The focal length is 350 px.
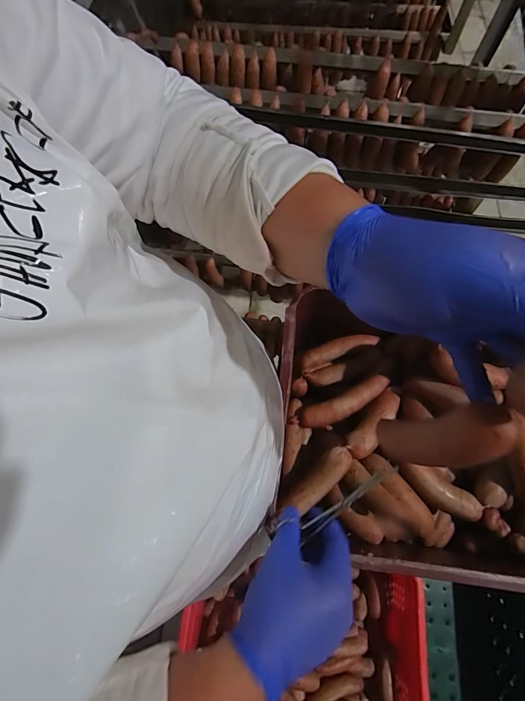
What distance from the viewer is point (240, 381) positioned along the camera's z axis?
30.1cm

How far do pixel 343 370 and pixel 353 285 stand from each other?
0.401 metres

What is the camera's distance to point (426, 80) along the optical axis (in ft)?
2.453

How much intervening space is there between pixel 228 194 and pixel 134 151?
0.260 ft

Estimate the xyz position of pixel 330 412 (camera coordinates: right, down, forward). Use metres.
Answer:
(0.100, 0.091, 0.521)

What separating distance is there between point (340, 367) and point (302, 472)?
19.7 cm

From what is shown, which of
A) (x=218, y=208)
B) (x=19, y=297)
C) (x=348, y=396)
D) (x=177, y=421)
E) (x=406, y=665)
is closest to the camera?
(x=19, y=297)

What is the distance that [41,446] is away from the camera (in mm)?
164

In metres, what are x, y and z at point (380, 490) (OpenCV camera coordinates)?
(0.152, 0.179, 0.454)

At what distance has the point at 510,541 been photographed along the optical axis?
488mm

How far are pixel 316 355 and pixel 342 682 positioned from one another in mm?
747

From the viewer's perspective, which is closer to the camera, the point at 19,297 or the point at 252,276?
the point at 19,297

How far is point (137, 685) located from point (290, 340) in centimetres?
36.6

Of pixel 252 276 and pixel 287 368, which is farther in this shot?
pixel 252 276

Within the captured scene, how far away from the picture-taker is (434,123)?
27.82 inches

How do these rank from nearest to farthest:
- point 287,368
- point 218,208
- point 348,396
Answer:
point 218,208, point 287,368, point 348,396

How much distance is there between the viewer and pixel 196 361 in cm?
26.6

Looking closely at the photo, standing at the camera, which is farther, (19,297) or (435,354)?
(435,354)

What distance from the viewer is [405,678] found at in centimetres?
75.9

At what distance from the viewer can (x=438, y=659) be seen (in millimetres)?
1124

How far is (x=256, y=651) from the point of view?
10.76 inches

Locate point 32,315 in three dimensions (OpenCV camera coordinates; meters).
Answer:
(-0.095, -0.015, 0.146)

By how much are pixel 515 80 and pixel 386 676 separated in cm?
129.8
